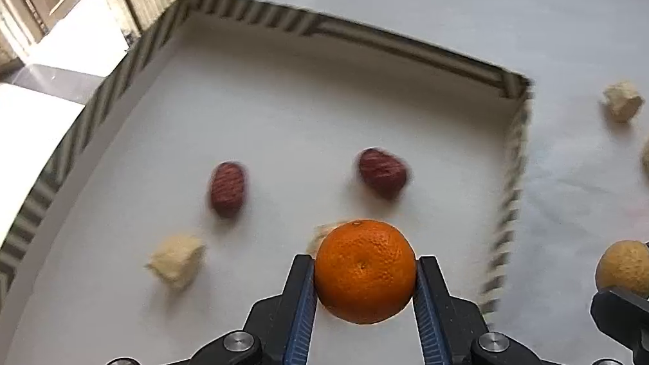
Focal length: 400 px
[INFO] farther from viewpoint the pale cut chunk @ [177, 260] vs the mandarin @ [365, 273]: The pale cut chunk
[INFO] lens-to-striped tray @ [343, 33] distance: 0.215 m
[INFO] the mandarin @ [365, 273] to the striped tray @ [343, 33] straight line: 0.154 m
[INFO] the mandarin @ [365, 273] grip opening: 0.029 m
